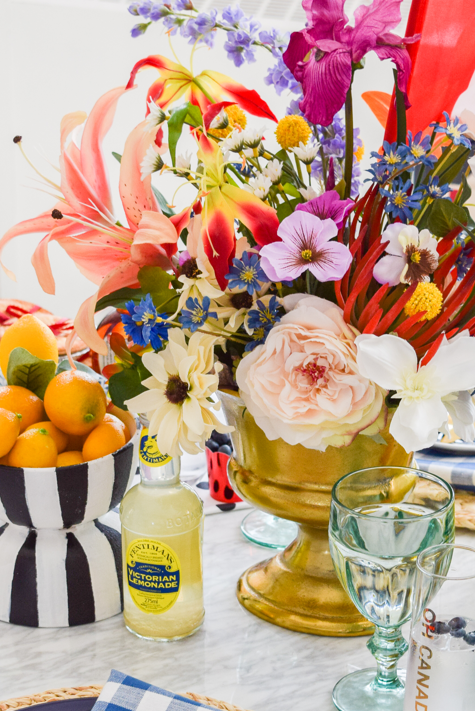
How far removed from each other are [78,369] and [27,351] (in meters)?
0.07

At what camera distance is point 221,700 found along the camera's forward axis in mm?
883

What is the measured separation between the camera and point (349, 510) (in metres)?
0.87

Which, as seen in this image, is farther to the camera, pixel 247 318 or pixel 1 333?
pixel 1 333

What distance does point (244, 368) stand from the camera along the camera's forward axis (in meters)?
0.88

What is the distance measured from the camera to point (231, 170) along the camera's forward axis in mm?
929

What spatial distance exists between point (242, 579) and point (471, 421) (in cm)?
27

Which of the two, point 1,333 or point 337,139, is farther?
point 1,333

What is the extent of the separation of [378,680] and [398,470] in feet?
0.52

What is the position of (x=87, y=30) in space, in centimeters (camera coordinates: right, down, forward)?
(-30, -64, 248)

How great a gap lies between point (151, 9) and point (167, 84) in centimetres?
5

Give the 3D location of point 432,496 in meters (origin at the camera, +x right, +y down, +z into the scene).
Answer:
(0.14, 0.10, 0.90)

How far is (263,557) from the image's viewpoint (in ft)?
3.65

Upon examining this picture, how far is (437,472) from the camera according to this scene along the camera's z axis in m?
1.21

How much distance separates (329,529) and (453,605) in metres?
0.15

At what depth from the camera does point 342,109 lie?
1046 mm

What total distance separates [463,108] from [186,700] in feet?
1.55

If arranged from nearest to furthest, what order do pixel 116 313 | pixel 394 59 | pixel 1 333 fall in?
pixel 394 59, pixel 116 313, pixel 1 333

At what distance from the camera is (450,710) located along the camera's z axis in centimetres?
78

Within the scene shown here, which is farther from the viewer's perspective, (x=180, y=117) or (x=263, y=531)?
(x=263, y=531)

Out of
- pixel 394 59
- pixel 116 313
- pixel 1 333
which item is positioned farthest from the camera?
pixel 1 333

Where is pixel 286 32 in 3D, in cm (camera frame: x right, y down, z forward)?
(9, -60, 233)

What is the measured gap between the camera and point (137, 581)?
37.4 inches
